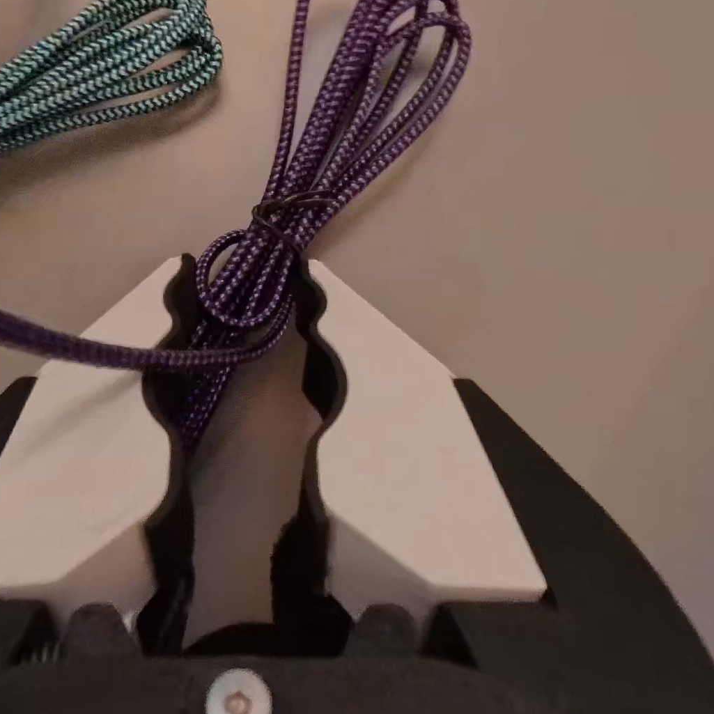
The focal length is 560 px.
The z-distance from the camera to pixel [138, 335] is 3.8 inches.
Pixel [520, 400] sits 6.8 inches from the camera.
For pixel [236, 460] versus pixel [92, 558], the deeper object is pixel [236, 460].
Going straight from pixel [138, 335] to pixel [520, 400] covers 4.5 inches.
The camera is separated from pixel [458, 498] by 3.1 inches.
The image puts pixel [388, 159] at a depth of 6.1 inches.
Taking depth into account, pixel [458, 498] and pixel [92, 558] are 1.8 inches apart.
